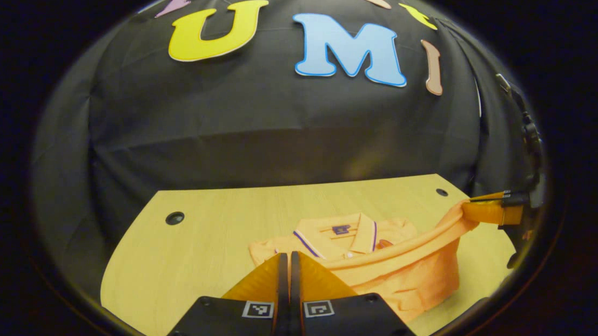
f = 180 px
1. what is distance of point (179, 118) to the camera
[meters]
0.413 meters
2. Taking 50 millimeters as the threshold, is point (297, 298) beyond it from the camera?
Yes
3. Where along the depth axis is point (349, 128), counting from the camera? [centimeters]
48.3 centimeters
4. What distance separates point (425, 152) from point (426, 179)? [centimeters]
12.6 centimeters
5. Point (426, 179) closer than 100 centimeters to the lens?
Yes
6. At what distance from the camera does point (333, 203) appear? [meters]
0.436 meters
